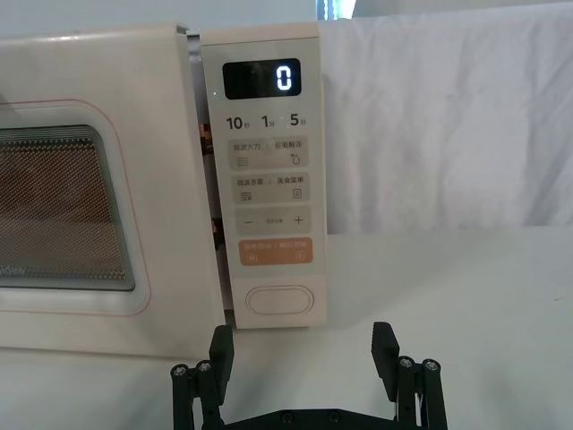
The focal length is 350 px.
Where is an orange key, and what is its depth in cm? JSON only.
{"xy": [277, 253], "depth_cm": 28.5}
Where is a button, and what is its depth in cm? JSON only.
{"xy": [281, 298], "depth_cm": 30.0}
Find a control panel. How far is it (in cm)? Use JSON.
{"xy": [268, 180], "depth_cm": 26.4}
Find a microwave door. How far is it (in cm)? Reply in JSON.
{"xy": [153, 134], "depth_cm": 21.9}
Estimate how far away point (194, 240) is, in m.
0.25
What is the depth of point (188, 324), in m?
0.28
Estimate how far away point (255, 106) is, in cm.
24.5
